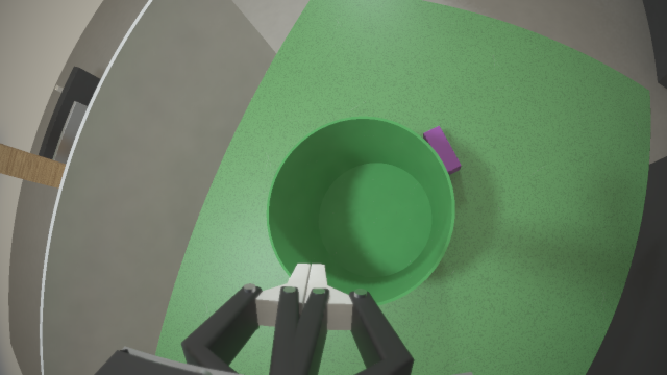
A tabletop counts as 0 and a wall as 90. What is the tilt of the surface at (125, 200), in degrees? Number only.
90
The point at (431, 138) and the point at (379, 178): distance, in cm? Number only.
7.5
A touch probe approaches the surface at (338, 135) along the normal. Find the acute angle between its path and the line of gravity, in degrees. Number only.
83
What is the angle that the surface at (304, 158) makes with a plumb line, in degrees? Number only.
7
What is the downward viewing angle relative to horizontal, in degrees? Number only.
69
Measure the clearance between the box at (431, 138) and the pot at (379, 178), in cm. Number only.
2.2
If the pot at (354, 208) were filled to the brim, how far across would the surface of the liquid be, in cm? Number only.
15.6
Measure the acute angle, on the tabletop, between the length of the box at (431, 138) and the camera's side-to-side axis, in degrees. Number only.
68
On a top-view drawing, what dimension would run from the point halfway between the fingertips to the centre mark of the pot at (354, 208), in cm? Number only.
4.5
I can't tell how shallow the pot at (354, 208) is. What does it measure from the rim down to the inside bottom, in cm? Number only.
9.6
